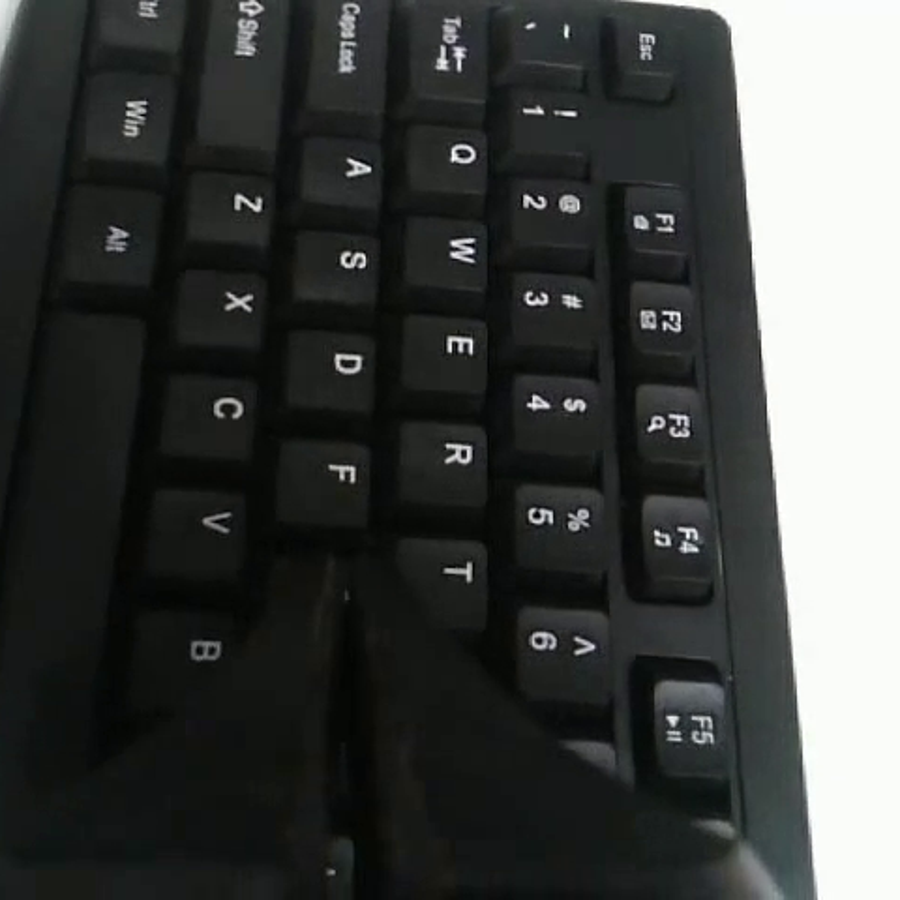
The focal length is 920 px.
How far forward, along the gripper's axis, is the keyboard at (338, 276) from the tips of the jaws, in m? 0.054 m
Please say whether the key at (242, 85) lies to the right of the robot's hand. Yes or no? No
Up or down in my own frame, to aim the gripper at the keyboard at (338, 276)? Up
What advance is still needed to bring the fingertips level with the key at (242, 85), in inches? 3.0 in
